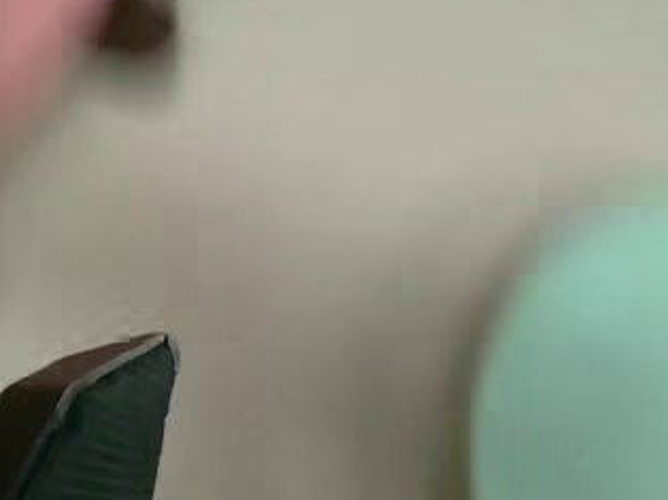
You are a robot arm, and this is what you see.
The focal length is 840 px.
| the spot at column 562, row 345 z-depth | 19.9 cm. |
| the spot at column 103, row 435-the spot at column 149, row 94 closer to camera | The spot at column 103, row 435. |
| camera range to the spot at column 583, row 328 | 20.2 cm. |
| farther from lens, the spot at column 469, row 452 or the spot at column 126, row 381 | The spot at column 469, row 452. |
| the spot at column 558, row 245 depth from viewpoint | 22.3 cm. |
